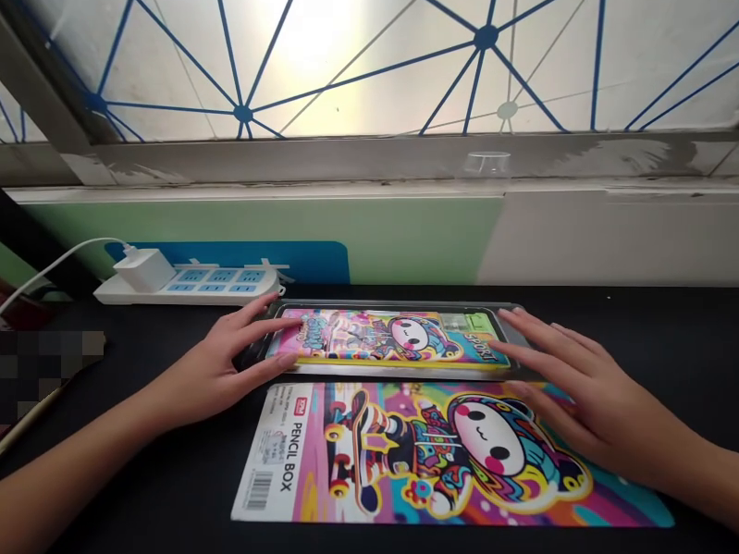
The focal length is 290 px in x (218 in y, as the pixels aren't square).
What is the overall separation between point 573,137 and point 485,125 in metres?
0.104

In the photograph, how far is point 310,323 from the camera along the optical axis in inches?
12.43

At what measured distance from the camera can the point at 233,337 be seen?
0.889ft

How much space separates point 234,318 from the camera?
0.293m

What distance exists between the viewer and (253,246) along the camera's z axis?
40.1 cm

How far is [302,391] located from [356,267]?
0.212 metres

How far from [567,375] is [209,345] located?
28.8 centimetres

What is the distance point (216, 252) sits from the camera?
40.4cm

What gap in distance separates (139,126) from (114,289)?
0.274m

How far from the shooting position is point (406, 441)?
0.822 ft

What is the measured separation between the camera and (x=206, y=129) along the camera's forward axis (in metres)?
0.329

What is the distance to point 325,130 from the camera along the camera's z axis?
12.98 inches

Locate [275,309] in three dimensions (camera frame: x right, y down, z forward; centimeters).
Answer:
(-10.8, 4.9, 33.3)

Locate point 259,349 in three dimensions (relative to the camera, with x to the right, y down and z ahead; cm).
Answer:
(-10.9, 9.4, 29.0)

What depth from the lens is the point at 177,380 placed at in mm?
239

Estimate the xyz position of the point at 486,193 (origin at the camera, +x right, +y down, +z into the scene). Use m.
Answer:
(0.132, -0.127, 0.330)

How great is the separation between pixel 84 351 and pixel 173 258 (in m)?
0.174
